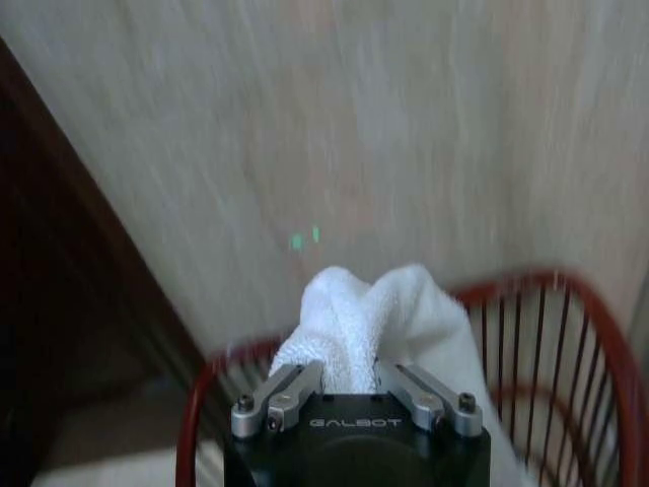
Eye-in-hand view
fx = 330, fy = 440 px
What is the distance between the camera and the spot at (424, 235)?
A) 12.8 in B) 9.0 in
A
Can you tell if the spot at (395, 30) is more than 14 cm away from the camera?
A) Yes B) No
A
